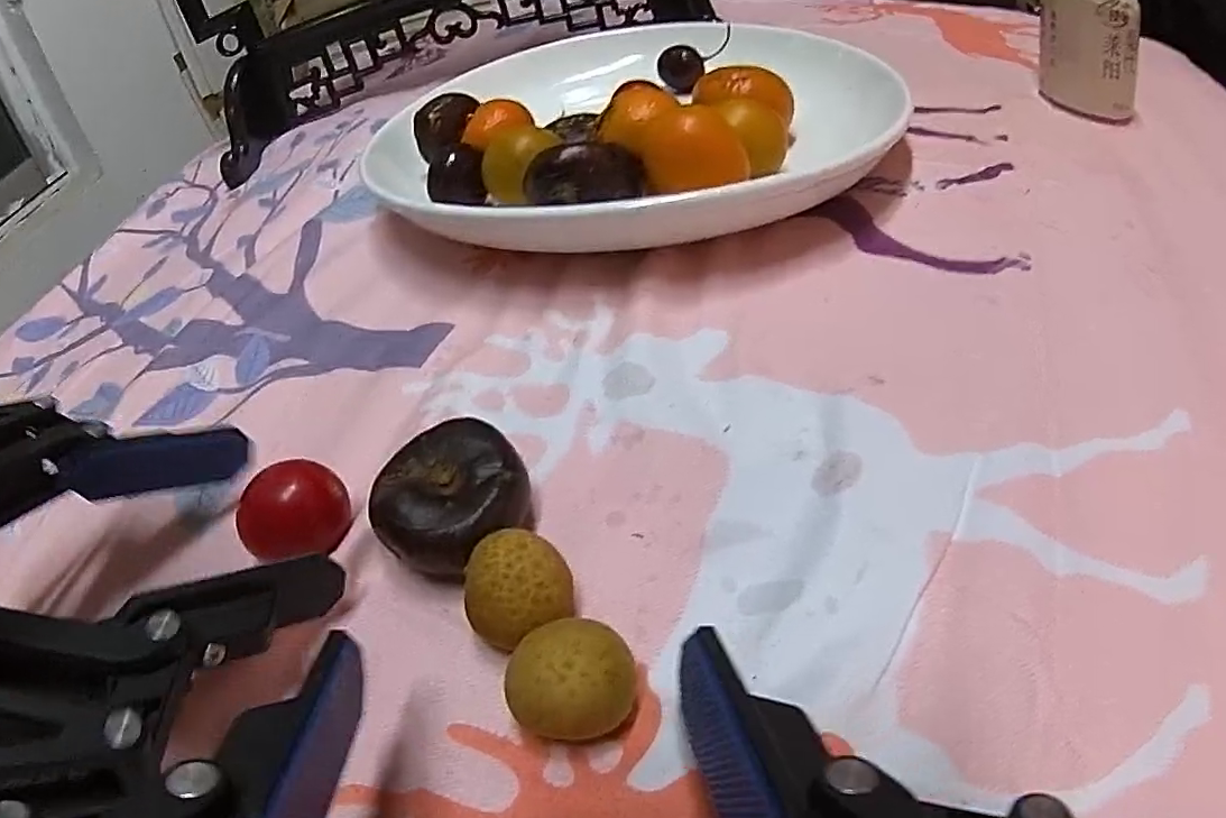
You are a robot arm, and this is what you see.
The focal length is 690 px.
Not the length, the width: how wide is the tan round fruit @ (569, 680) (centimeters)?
Maybe 2.5 cm.

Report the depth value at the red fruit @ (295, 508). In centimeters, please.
The depth is 16.8 cm.

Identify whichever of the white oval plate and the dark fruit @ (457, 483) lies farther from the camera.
The white oval plate, it's more distant.

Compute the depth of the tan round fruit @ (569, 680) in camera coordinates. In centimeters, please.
About 12.1 cm.

